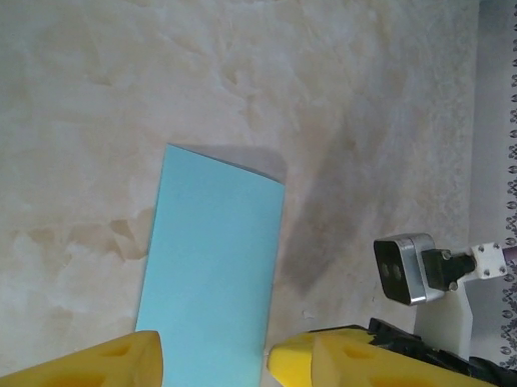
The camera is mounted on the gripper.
Input: Would the paper @ (x=215, y=275) remain out ahead of the end effector after it moves 8 cm forward? Yes or no?
Output: yes
Input: Is the paper @ (x=215, y=275) on the gripper's right or left side?
Output: left
